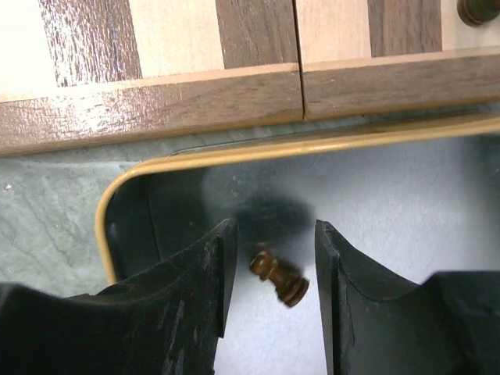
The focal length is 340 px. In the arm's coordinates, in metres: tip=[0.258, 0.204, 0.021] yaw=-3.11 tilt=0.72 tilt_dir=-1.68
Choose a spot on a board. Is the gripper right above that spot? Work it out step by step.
Board: at (81, 72)
Spot straight below the gripper: (274, 221)
Error right in the image ≈ -0.071 m
Error up in the image ≈ 0.063 m
Image right, in the arm's axes = (cos(yaw), sin(yaw)) = (cos(-3.11), sin(-3.11)) = (-1.000, -0.032)
Image up, in the arm's axes = (-sin(yaw), cos(yaw)) = (0.032, -1.000)
Move = error right × image right + error up × image up = -0.071 × (-1.000, -0.032) + 0.063 × (0.032, -1.000) = (0.073, -0.061) m
Goal = tip + move = (0.258, 0.204) + (0.073, -0.061) = (0.331, 0.143) m
Length of the move = √(0.073² + (-0.061)²) = 0.095 m
Lined up (within 0.02 m)? 0.095 ≥ 0.02, so no
